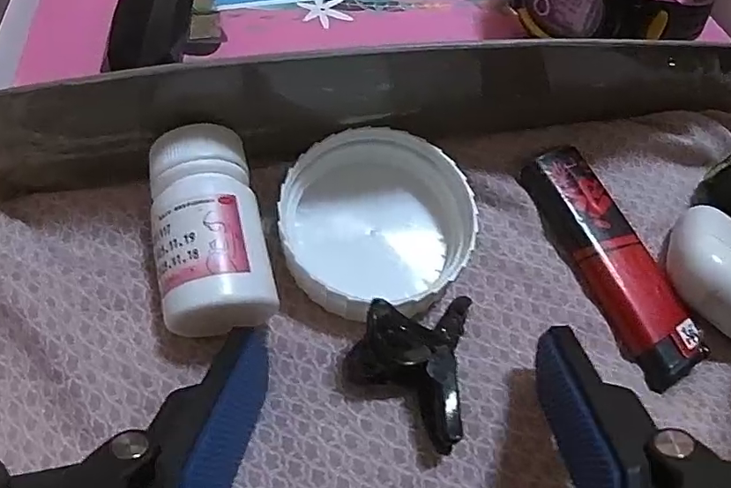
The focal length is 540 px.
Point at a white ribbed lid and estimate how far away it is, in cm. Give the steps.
Location: (380, 228)
Edge pixels: (277, 230), (477, 217)
Size in pixels = sqrt((477 - 277)^2 + (230 - 217)^2) = 200 px
True size: about 5.0 cm
Depth = focal length * true size / size in pixels = 540 * 5.0 / 200 = 13.5 cm
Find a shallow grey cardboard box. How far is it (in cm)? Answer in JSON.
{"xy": [323, 118], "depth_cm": 13.7}
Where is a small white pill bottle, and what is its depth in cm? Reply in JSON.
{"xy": [212, 228], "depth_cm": 11.2}
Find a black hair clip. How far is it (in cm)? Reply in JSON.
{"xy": [411, 361], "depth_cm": 11.2}
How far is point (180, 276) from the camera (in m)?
0.107
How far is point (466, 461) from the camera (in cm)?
10.9
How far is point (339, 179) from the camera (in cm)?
14.1
